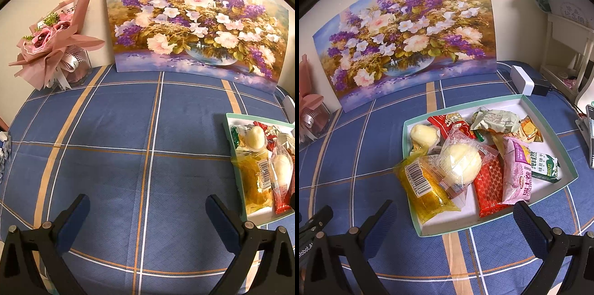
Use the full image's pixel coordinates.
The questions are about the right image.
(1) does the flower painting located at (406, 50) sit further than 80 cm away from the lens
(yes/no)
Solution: no
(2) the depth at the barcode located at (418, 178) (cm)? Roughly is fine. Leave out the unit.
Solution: 18
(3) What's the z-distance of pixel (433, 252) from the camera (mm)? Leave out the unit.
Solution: 172
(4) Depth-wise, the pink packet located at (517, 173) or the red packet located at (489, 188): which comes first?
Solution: pink packet
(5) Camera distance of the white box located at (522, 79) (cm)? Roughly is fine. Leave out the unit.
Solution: 31
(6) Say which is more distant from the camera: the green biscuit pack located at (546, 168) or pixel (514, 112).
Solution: pixel (514, 112)
